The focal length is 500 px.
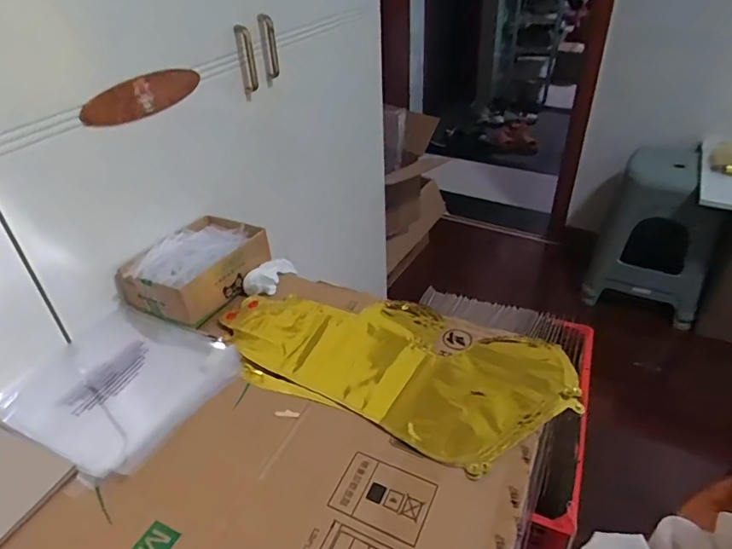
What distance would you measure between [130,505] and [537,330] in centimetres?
87.8

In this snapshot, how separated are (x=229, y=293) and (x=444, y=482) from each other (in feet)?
1.350

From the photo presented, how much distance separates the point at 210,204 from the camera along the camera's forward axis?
1.523 meters

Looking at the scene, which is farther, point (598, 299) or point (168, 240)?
point (598, 299)

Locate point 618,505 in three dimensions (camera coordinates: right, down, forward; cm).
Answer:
(88.3, 80.6, 173.4)

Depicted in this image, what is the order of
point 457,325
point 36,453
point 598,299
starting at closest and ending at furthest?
point 36,453 → point 457,325 → point 598,299

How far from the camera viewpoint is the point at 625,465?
5.881 ft

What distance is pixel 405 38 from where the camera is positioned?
8.011 feet

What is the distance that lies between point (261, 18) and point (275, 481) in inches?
29.64

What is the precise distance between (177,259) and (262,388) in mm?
243

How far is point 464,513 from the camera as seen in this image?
475 mm

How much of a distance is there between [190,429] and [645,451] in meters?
1.794

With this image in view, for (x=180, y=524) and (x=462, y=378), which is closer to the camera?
(x=180, y=524)

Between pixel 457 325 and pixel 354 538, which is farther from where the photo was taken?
pixel 457 325

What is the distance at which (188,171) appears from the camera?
1.464 m

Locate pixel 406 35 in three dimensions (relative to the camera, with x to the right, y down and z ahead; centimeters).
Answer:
(19.3, -113.9, 236.3)

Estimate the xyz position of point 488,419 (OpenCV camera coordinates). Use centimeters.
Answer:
(13.8, 16.4, 55.8)

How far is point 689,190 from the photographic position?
195.7 cm

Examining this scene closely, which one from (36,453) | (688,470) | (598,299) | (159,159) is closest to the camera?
(36,453)

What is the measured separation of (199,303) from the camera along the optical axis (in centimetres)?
68.7

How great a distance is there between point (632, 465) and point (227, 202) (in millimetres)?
1673

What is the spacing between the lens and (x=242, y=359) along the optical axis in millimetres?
637

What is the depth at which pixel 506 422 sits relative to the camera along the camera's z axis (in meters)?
0.555
